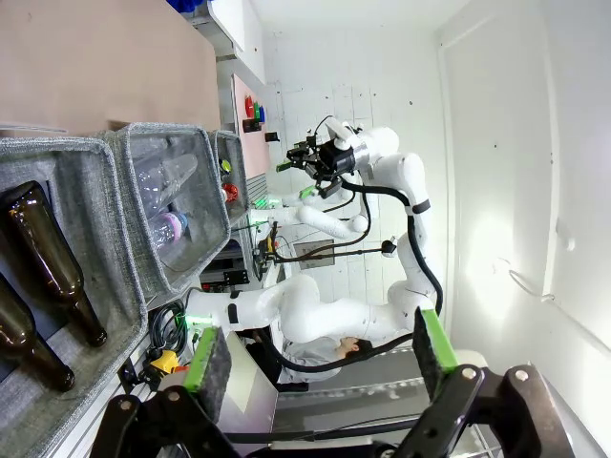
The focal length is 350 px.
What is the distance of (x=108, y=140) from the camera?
34.9cm

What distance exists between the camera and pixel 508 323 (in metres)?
2.56

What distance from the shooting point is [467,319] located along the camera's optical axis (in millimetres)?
3335

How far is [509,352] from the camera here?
2523 mm

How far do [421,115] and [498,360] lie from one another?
253.5 centimetres

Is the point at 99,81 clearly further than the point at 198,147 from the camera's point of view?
No

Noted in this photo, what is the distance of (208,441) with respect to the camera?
0.08 meters

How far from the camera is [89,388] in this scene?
254 mm

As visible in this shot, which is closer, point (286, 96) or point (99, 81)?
point (99, 81)

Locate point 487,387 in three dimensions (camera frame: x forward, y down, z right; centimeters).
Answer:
(9.0, 4.8, 5.7)

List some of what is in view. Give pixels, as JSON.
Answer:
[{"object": "bottle bin", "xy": [87, 287]}]

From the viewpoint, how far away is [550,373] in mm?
1955

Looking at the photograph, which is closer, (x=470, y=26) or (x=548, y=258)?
(x=548, y=258)

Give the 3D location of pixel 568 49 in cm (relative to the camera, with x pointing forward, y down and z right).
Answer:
(140.1, -109.9, 156.2)

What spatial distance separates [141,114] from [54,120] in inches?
9.29

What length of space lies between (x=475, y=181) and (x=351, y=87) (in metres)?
1.54

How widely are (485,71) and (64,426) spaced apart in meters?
3.16

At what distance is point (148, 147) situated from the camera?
537 millimetres
